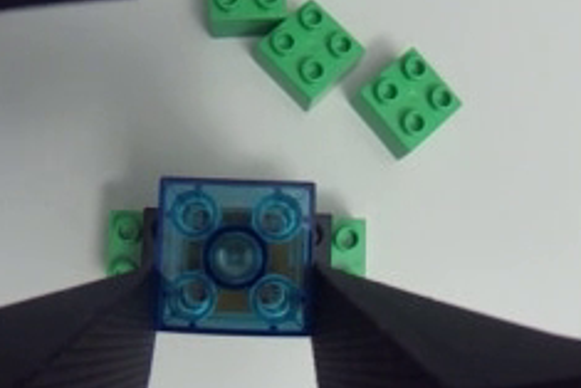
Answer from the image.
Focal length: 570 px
<question>Which of the translucent blue brick at x=231, y=221 or the green brick at x=307, y=50 leaves more empty space between itself and the bottom of the image?
[A] the translucent blue brick [B] the green brick</question>
<answer>B</answer>
<question>If the picture loses rows of pixels from its top, does the green brick at x=307, y=50 outlast the translucent blue brick at x=231, y=221?
[A] yes [B] no</question>
<answer>B</answer>
